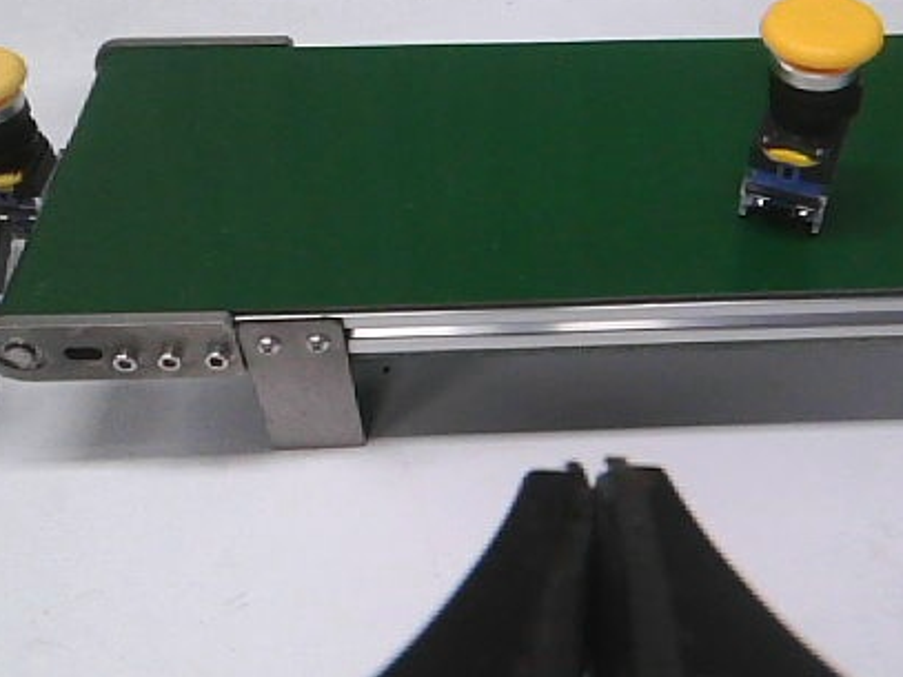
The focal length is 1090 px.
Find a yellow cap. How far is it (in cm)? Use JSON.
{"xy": [815, 29], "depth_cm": 33.3}
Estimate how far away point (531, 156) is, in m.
0.409
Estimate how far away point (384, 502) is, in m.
0.383
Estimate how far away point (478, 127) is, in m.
0.420
